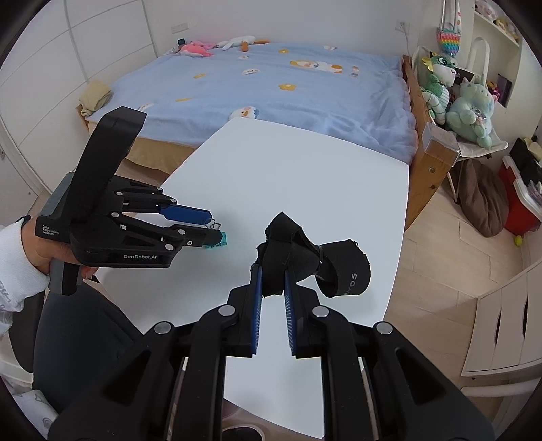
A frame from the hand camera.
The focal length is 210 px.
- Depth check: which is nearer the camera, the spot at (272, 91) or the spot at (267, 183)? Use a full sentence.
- Between the spot at (272, 91) and the spot at (267, 183), the one more in the foreground is the spot at (267, 183).
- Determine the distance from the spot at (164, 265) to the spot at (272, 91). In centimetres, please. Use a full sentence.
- distance from the spot at (164, 265) to the spot at (272, 91) is roughly 67.9 centimetres
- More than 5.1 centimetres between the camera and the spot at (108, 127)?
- Yes
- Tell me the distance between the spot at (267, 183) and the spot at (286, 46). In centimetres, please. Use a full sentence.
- The spot at (267, 183) and the spot at (286, 46) sit about 131.1 centimetres from each other.
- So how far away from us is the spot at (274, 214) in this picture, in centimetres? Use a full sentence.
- The distance from the camera to the spot at (274, 214) is 24.7 centimetres.
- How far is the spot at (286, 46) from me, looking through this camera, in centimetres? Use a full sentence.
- The z-distance from the camera to the spot at (286, 46) is 101.2 centimetres.
